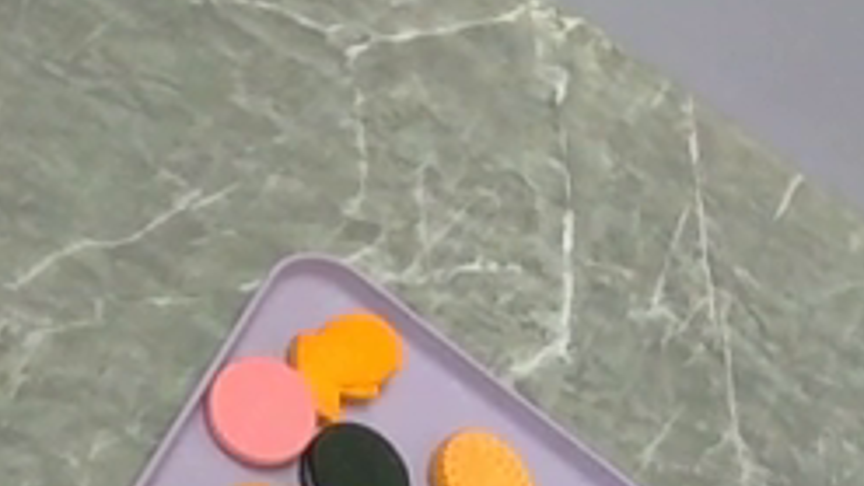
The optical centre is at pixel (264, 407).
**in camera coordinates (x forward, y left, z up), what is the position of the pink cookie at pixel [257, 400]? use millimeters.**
537, 3, 3

